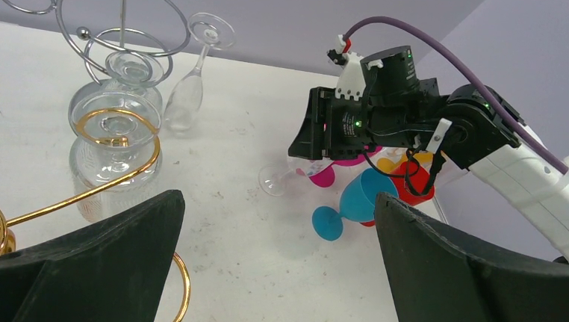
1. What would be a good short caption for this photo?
Robot arm near glasses and colourful cups
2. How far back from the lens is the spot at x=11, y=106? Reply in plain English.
Depth: 20.2 inches.
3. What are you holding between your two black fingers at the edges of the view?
Nothing
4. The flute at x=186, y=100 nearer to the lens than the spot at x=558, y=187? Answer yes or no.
no
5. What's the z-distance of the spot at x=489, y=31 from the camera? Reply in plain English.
The depth is 31.8 inches.
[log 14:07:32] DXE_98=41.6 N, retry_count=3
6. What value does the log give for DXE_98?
41.6 N
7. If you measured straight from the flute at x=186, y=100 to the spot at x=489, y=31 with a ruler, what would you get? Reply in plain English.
Roughly 30.3 inches in a straight line.
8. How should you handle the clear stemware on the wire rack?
Gently, with a light grip
